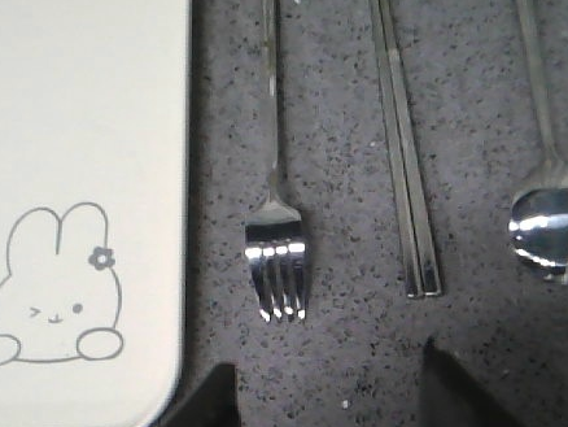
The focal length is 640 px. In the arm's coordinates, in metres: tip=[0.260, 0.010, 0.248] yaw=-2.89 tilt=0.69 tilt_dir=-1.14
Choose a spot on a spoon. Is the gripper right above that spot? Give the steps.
Spoon: at (558, 227)
Going straight down, the gripper lands at: (386, 424)
Gap right in the image: about 0.072 m
Gap up in the image: about 0.074 m
Image right, in the arm's axes = (cos(yaw), sin(yaw)) = (cos(-2.89), sin(-2.89)) = (-0.969, -0.249)
Image up, in the arm's axes = (-sin(yaw), cos(yaw)) = (0.249, -0.969)
Move = gap right * image right + gap up * image up = 0.072 * (-0.969, -0.249) + 0.074 * (0.249, -0.969) = (-0.051, -0.090) m
Target = tip + move = (0.260, 0.010) + (-0.051, -0.090) = (0.209, -0.080) m
Distance to move = sqrt((-0.051)^2 + (-0.090)^2) = 0.103 m
Lined up (within 0.02 m)? 0.103 >= 0.02, so no
